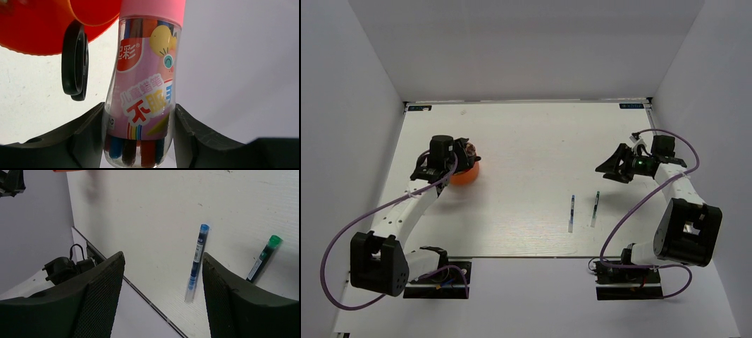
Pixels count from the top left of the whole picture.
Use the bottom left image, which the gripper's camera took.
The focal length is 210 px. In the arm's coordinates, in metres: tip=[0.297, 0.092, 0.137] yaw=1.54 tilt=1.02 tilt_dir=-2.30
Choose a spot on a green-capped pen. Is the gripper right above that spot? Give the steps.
Green-capped pen: pixel (263, 252)
Where the gripper would land: (258, 226)
Error right in the picture: about 0.013 m
Error up in the picture: about -0.025 m
Picture right, in the arm's axes = (cos(yaw), sin(yaw)) = (cos(1.54), sin(1.54)) = (0.031, 1.000)
Picture up, in the arm's axes = (-sin(yaw), cos(yaw)) = (-1.000, 0.031)
Move = error right * picture right + error up * picture up = 0.013 * (0.031, 1.000) + (-0.025) * (-1.000, 0.031) = (0.025, 0.012) m
Goal = tip + move = (0.297, 0.092) + (0.025, 0.012) = (0.322, 0.104) m
Length of the move = sqrt(0.025^2 + 0.012^2) = 0.028 m
Lined up (within 0.02 m)? 0.028 >= 0.02, so no
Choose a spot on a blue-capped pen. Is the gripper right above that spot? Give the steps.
Blue-capped pen: pixel (197, 260)
Where the gripper would land: (258, 226)
Error right in the picture: about -0.084 m
Error up in the picture: about -0.069 m
Picture right, in the arm's axes = (cos(yaw), sin(yaw)) = (cos(1.54), sin(1.54)) = (0.031, 1.000)
Picture up, in the arm's axes = (-sin(yaw), cos(yaw)) = (-1.000, 0.031)
Move = error right * picture right + error up * picture up = -0.084 * (0.031, 1.000) + (-0.069) * (-1.000, 0.031) = (0.066, -0.086) m
Goal = tip + move = (0.297, 0.092) + (0.066, -0.086) = (0.363, 0.006) m
Length of the move = sqrt(0.066^2 + (-0.086)^2) = 0.108 m
Lined up (within 0.02 m)? 0.108 >= 0.02, so no
